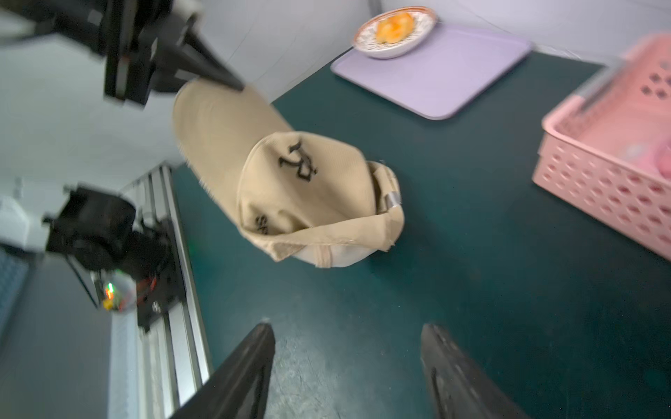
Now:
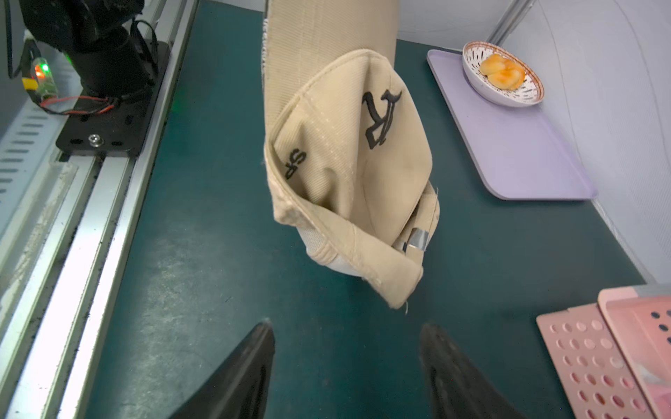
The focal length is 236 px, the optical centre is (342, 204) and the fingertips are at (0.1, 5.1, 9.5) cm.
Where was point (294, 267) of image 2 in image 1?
[318, 289]
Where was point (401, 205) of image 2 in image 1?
[360, 192]
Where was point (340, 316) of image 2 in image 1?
[370, 297]
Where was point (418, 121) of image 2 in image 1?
[328, 139]
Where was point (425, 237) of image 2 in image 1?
[395, 195]
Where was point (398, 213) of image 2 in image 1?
[362, 197]
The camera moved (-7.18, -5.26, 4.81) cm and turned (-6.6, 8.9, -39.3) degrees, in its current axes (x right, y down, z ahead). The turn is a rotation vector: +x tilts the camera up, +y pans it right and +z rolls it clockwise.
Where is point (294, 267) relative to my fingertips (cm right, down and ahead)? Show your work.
In image 1: (318, 289)
Lens distortion: small, but non-square pixels can throw off triangulation
Depth ≈ 26.3 cm
Right of the camera ≈ -5.4 cm
Down from the camera ≈ 6.6 cm
From the fingertips = (right, down, depth) - fingertips = (-5.4, 6.6, 26.3) - (0.1, 5.1, 9.5) = (-5.5, 1.5, 16.8) cm
Would closing now pinch that exact spot? no
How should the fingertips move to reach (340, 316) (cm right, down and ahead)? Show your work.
In image 1: (370, 297)
Lens distortion: small, but non-square pixels can throw off triangulation
Depth ≈ 25.2 cm
Right of the camera ≈ -0.2 cm
Down from the camera ≈ 11.2 cm
From the fingertips = (right, down, depth) - fingertips = (-0.2, 11.2, 25.2) - (0.1, 5.1, 9.5) = (-0.3, 6.1, 15.7) cm
Would closing now pinch that exact spot? no
